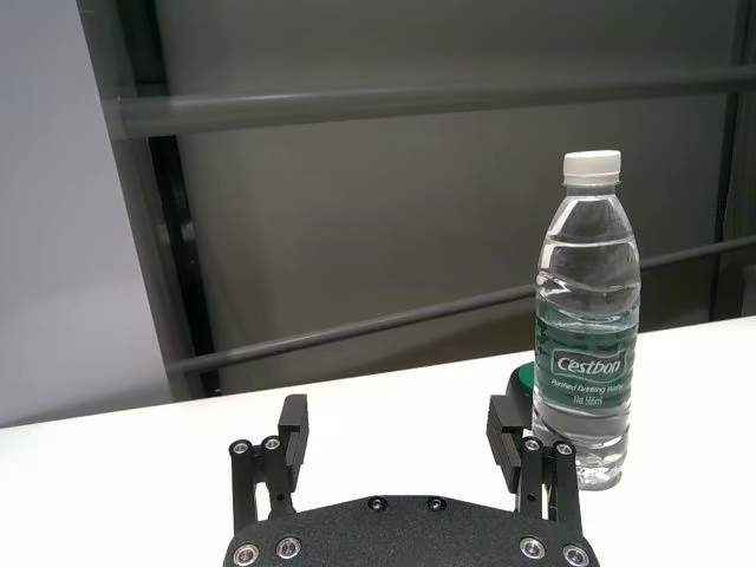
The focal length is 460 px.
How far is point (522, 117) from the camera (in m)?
0.957
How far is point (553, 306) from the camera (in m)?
0.295
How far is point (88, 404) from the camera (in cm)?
48.3
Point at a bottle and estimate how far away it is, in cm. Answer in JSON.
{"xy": [588, 268], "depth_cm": 27.9}
